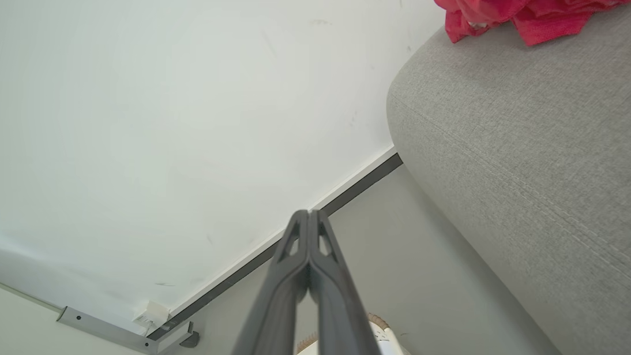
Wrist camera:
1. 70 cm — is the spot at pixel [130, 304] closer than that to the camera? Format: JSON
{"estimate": false}
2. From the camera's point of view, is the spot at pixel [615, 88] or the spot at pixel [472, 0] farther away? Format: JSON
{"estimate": "spot at pixel [472, 0]"}
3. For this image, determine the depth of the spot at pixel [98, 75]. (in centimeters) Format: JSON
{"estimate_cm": 60.6}
